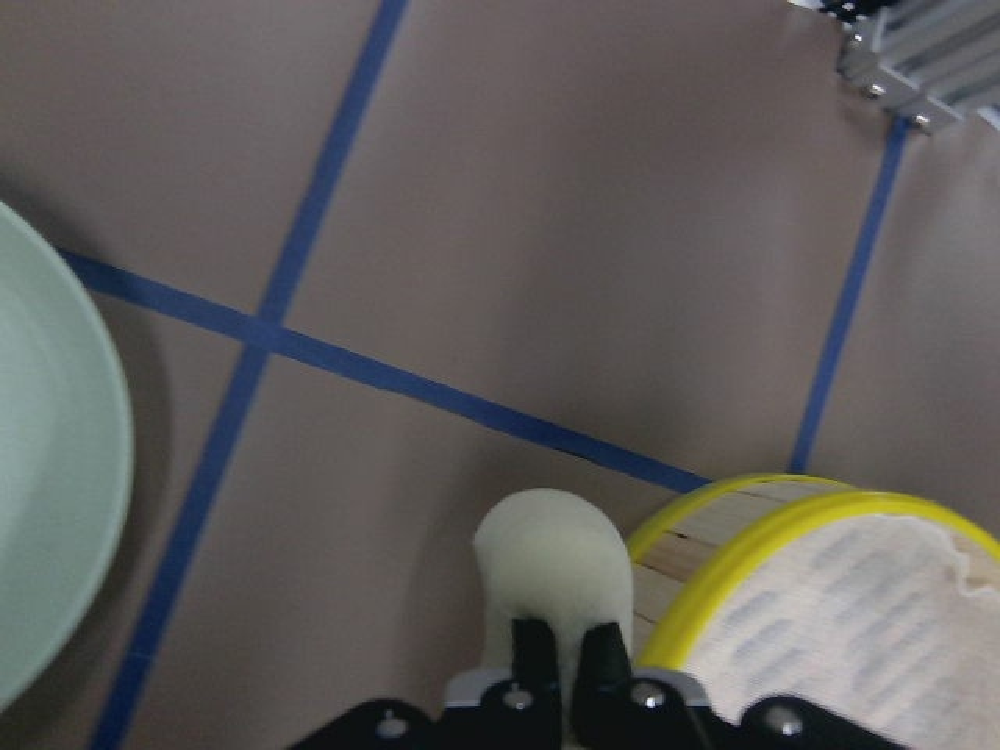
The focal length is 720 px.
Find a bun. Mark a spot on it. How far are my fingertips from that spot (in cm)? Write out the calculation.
Where the fingertips would meet: pixel (560, 637), depth: about 16.0 cm
Bun: pixel (552, 555), depth: about 16.3 cm
Forward = object depth - fingertip depth = 16.3 - 16.0 = 0.3 cm
Right of the fingertips: about -0.2 cm
Down from the fingertips: about -1.7 cm
Distance = sqrt(forward^2 + right^2 + down^2) = sqrt(0.3^2 + (-0.2)^2 + (-1.7)^2) = 1.7 cm
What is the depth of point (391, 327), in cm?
27.9
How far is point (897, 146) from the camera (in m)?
0.366
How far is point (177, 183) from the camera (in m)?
0.256
